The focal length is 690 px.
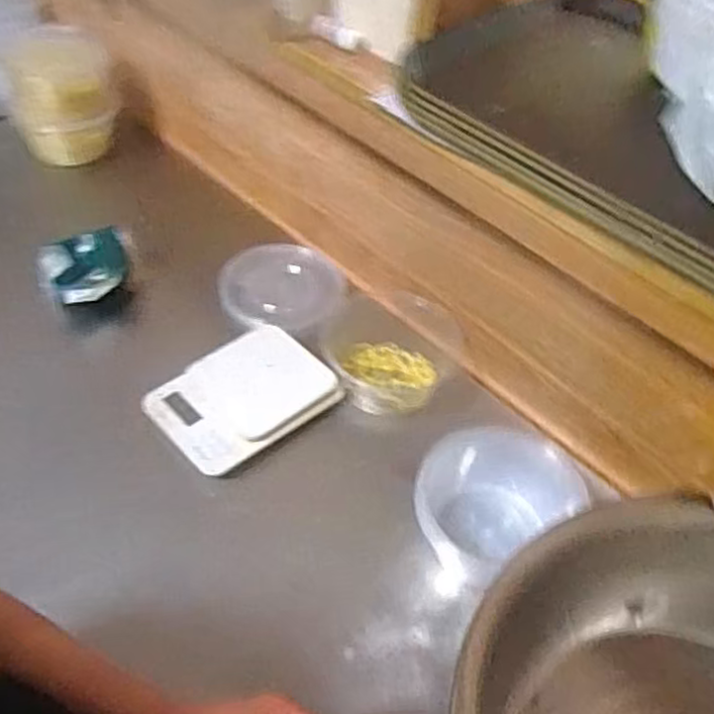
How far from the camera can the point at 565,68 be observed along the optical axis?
0.764m

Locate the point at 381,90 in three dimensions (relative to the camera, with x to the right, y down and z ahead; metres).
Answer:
(0.024, -0.257, 0.710)

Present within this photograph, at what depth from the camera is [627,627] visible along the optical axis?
2.173 ft

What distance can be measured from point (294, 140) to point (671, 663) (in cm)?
76.8

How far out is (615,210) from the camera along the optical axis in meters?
0.566

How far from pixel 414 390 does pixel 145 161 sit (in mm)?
702

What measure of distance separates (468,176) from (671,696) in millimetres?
531

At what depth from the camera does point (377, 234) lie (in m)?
0.927

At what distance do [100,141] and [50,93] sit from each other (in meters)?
0.094

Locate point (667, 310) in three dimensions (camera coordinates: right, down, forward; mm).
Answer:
(261, -37, 593)

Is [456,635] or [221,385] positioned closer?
[456,635]

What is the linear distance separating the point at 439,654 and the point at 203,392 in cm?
39.3

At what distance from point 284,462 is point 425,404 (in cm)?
18.4

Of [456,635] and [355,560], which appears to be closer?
[456,635]

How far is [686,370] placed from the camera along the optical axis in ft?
2.119

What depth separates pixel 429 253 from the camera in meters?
0.870

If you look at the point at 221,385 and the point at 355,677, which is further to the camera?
the point at 221,385

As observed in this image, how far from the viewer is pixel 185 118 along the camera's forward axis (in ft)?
3.770

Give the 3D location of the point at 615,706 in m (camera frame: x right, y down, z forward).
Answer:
(0.249, 0.337, 0.639)

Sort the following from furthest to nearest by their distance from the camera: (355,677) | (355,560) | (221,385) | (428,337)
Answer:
(428,337)
(221,385)
(355,560)
(355,677)

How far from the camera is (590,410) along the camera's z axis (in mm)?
777

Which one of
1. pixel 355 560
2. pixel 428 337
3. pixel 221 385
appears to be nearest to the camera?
pixel 355 560

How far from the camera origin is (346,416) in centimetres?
84.3
